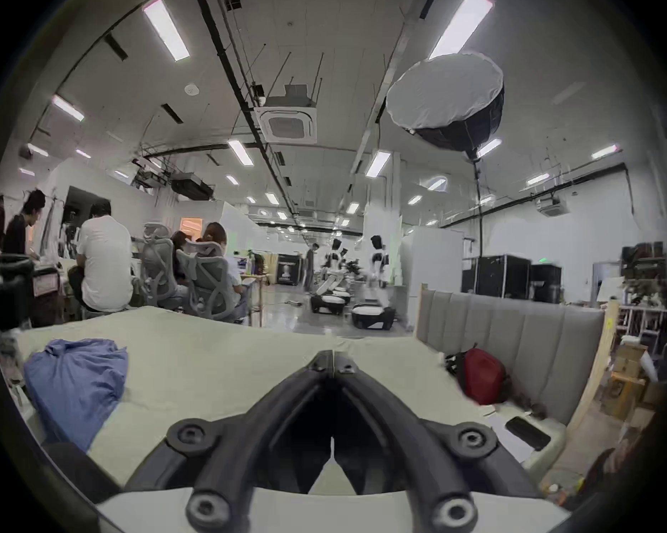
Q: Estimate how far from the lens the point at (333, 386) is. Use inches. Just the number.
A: 3.4
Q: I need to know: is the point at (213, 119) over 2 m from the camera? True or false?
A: True
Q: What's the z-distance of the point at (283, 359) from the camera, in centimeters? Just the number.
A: 82.5
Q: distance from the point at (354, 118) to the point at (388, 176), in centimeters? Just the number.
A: 233.5
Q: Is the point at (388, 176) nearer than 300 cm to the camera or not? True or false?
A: False
